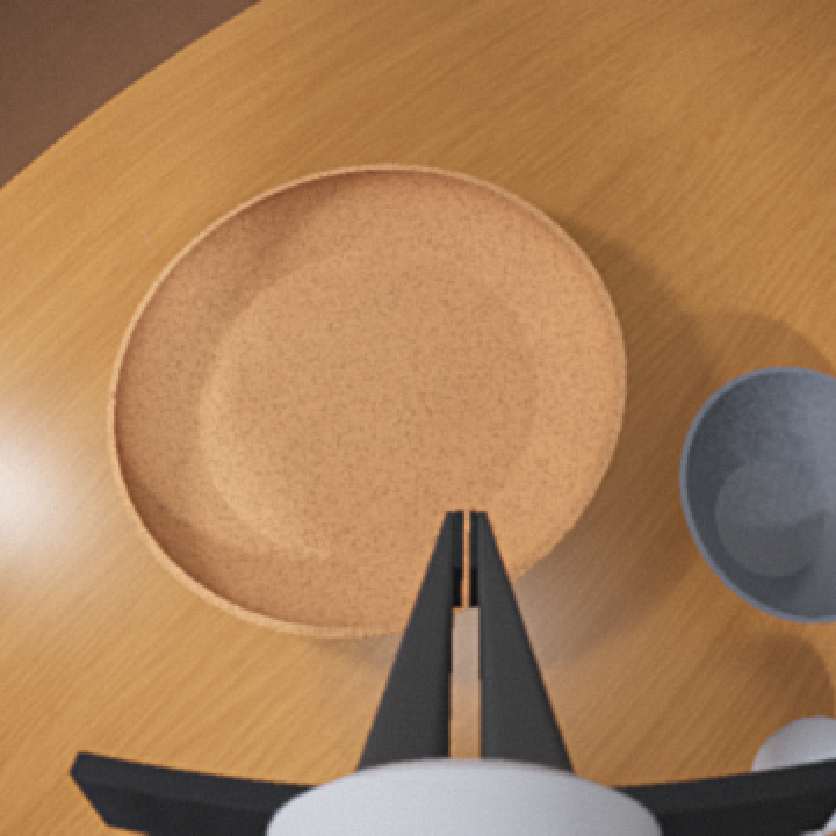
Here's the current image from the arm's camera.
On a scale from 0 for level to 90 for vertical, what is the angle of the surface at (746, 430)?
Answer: 57 deg
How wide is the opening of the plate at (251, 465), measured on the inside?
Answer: 0.19 metres
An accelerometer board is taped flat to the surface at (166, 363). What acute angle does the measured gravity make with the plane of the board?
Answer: 58 deg
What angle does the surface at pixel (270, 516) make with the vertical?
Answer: 90 deg
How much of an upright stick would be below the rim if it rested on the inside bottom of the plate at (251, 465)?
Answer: 0.02 metres
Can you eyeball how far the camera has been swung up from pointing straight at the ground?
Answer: 26 deg
